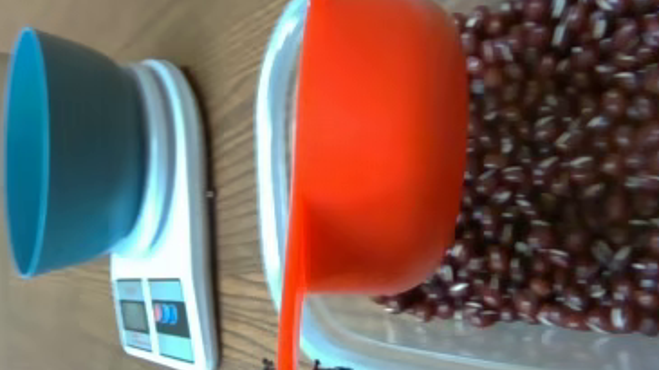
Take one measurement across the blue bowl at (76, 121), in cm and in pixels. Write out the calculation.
Physical size ≈ 13.8 cm
Edges: (75, 44), (75, 262)
Size in the image = 262 - 44 = 218 px
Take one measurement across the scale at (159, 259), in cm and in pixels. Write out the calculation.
Physical size ≈ 21.5 cm
Edges: (152, 60), (166, 364)
Size in the image = √((166 - 152)² + (364 - 60)²) = 304 px
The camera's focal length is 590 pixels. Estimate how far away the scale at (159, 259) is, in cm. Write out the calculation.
Depth = focal length · physical size / size in the image = 590 · 21.5 / 304 = 41.7 cm
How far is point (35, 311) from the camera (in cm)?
86.5
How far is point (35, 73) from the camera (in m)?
0.433
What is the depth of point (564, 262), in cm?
15.5
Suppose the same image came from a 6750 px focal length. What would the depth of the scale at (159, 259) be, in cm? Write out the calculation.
Depth = focal length · physical size / size in the image = 6750 · 21.5 / 304 = 477.4 cm
